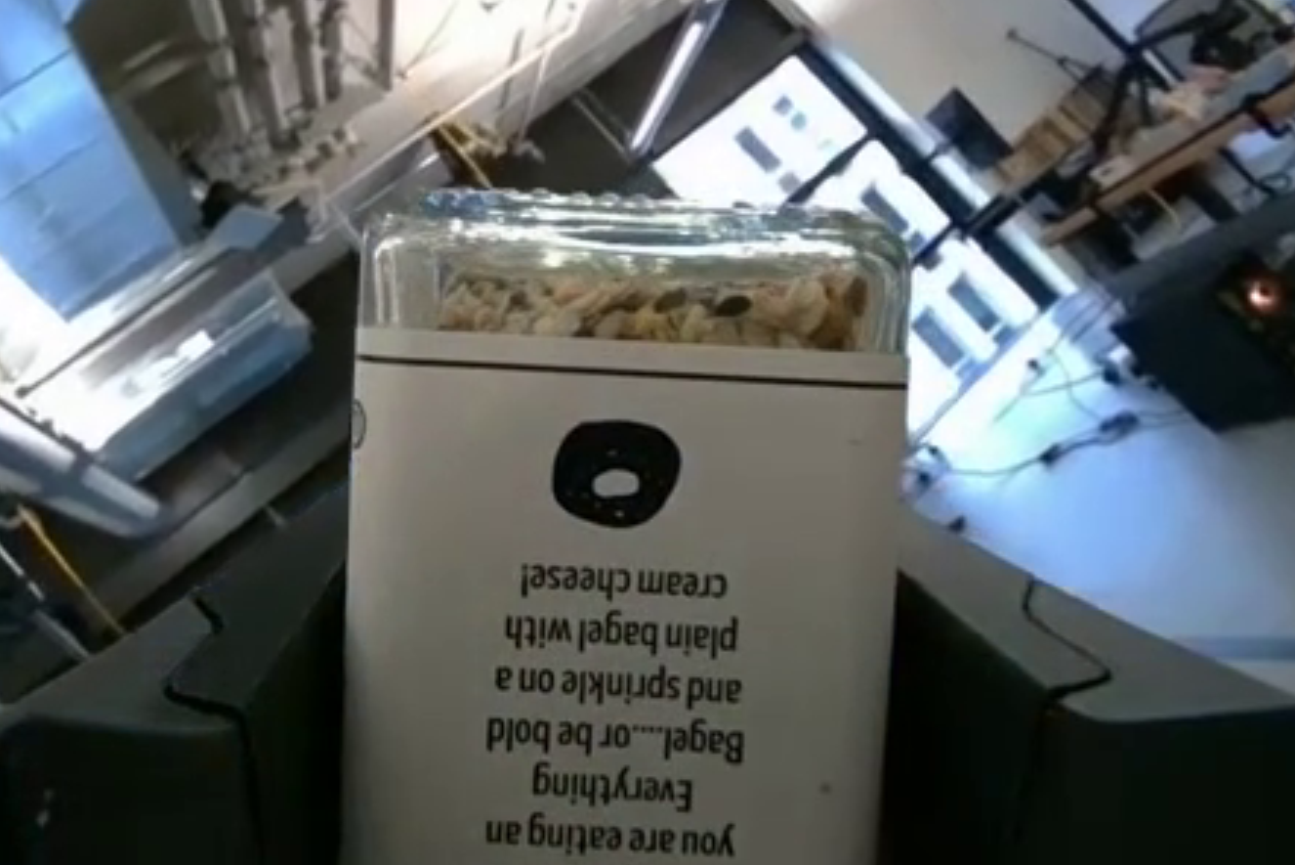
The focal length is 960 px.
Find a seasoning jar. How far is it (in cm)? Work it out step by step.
Position in the image: (625, 508)
Endpoints: (348, 538), (896, 560)
Span in the image = √((896 - 348)² + (560 - 538)²) = 548 px
Physical span ≈ 4.1 cm
Distance from the camera = focal length × physical span / span in the image = 960 × 4.1 / 548 = 7.2 cm
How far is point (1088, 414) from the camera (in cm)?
404.2
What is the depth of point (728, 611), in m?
0.071
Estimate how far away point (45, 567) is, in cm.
471.6
